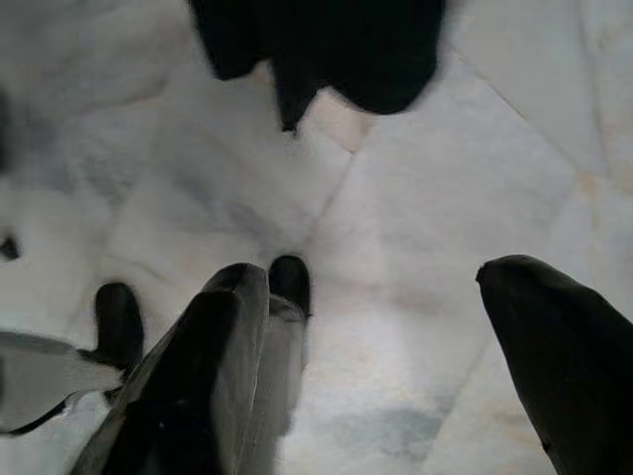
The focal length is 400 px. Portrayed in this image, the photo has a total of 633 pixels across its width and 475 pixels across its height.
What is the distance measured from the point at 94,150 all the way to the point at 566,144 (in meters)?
0.726

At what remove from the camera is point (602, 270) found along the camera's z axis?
2.075 feet

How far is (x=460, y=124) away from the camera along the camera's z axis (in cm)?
60.8

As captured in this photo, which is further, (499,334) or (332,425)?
(332,425)

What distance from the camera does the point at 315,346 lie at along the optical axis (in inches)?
24.81

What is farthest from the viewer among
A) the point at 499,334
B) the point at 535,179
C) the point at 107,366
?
the point at 535,179

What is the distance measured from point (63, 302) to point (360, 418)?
20.17 inches

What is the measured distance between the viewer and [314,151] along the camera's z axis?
23.64 inches

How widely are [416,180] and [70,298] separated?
1.898 feet

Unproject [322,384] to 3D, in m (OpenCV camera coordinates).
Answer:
(0.011, 0.245, 0.643)

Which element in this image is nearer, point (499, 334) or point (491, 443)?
point (499, 334)

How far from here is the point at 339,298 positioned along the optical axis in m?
0.632

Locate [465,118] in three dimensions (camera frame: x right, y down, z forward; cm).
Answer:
(22.7, -17.3, 60.8)

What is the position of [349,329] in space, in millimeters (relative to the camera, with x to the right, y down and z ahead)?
(52, 152, 628)

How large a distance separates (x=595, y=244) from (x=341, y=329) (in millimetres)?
422

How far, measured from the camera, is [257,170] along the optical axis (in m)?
0.603

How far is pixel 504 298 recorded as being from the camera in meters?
0.089

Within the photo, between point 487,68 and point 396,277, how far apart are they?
1.130 feet

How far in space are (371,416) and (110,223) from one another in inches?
20.27

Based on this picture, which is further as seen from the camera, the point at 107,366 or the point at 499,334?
the point at 107,366

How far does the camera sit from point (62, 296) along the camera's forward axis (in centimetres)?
63.9

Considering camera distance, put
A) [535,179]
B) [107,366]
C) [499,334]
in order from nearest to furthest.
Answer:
[499,334], [107,366], [535,179]

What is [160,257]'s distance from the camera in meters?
0.627
